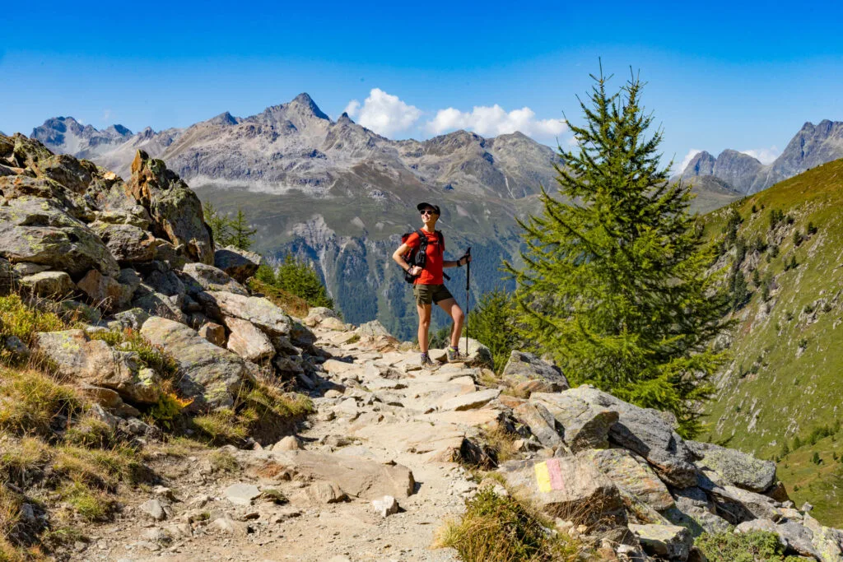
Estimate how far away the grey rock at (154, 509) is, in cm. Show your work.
Endpoints: (142, 503), (166, 517)
True span ≈ 32.5 cm
Span in pixels = √((166 − 142)² + (517 − 503)²) = 28 px
Focal length ≈ 520 px
Distance = focal length × true span ÷ span in pixels = 520 × 32.5 ÷ 28 = 603.6 cm
